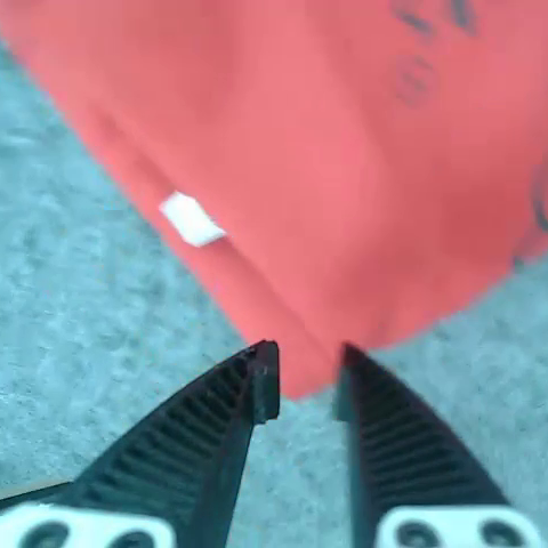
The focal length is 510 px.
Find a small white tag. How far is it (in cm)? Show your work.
Pixel: (191, 217)
Opposite edges: (169, 198), (210, 242)
Size in the image = √((210 − 169)² + (242 − 198)²) = 60 px
Actual size ≈ 2.1 cm
Depth = focal length × actual size ÷ size in the image = 510 × 2.1 ÷ 60 = 17.9 cm
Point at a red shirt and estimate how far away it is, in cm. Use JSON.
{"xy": [316, 170], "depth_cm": 17.0}
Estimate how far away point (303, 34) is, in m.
0.15
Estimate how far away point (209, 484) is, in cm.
8.5
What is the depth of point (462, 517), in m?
0.08
